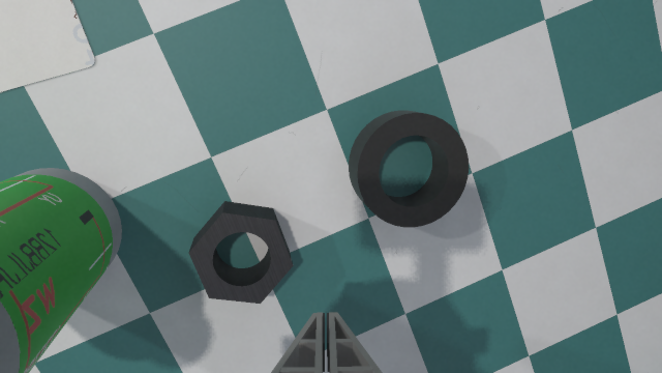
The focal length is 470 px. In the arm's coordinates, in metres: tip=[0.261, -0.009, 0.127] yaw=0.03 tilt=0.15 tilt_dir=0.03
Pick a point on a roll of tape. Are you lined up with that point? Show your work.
Roll of tape: at (438, 182)
Going straight down, the gripper lands at: (300, 247)
Error right in the image ~ 0.063 m
Error up in the image ~ 0.032 m
Image right, in the arm's axes = (cos(yaw), sin(yaw)) = (cos(0.03), sin(0.03)) = (1.000, 0.030)
Image up, in the arm's axes = (-sin(yaw), cos(yaw)) = (-0.030, 1.000)
Move = error right * image right + error up * image up = 0.063 * (1.000, 0.030) + 0.032 * (-0.030, 1.000) = (0.062, 0.034) m
Goal = tip + move = (0.261, -0.009) + (0.062, 0.034) = (0.323, 0.025) m
Length of the move = sqrt(0.062**2 + 0.034**2) = 0.071 m
Lined up (within 0.02 m)? 0.071 >= 0.02, so no
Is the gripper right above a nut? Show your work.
Nut: at (235, 278)
Going straight down, the gripper lands at: (300, 247)
Error right in the image ~ -0.030 m
Error up in the image ~ -0.008 m
Image right, in the arm's axes = (cos(yaw), sin(yaw)) = (cos(0.03), sin(0.03)) = (1.000, 0.030)
Image up, in the arm's axes = (-sin(yaw), cos(yaw)) = (-0.030, 1.000)
Move = error right * image right + error up * image up = -0.030 * (1.000, 0.030) + (-0.008) * (-0.030, 1.000) = (-0.030, -0.009) m
Goal = tip + move = (0.261, -0.009) + (-0.030, -0.009) = (0.231, -0.018) m
Length of the move = sqrt((-0.030)**2 + (-0.009)**2) = 0.031 m
Lined up (within 0.02 m)? 0.031 >= 0.02, so no
